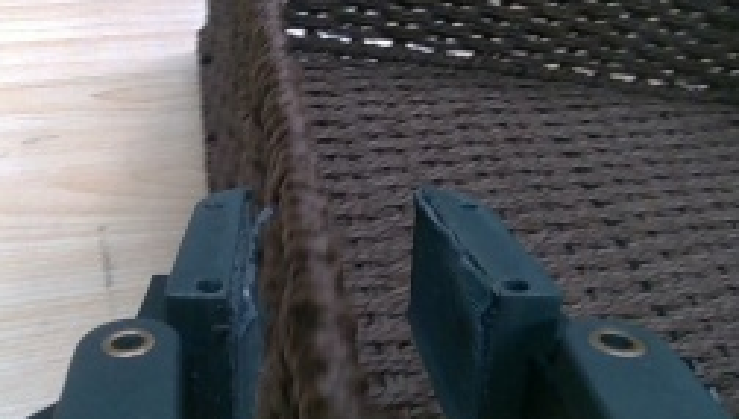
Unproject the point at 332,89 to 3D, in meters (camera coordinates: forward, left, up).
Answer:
(0.307, 0.019, 0.058)

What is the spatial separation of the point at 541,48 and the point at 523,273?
290 mm

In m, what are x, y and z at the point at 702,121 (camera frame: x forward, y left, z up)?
(0.379, -0.179, 0.048)

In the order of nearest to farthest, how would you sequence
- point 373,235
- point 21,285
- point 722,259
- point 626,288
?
1. point 21,285
2. point 373,235
3. point 626,288
4. point 722,259

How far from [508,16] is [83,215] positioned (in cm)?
22.6

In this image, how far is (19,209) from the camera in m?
0.23

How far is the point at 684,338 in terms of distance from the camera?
0.893 feet

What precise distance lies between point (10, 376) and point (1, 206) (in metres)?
0.07

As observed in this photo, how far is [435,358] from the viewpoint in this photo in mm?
97

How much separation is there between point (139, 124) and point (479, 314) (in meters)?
0.24

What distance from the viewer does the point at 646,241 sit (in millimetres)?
305

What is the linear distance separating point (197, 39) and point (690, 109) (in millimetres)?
274

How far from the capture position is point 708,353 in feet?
0.89

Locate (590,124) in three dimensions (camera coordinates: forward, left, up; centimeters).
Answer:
(35.0, -11.2, 4.4)

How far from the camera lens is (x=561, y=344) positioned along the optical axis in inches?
3.05

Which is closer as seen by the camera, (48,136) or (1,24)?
(48,136)

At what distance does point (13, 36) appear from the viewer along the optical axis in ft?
0.98

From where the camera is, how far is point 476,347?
0.271 feet

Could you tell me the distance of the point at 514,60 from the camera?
351mm

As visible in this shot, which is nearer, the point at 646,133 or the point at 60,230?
the point at 60,230

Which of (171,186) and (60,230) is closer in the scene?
(60,230)

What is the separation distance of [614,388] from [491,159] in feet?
0.81

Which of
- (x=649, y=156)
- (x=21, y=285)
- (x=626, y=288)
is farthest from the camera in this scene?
(x=649, y=156)
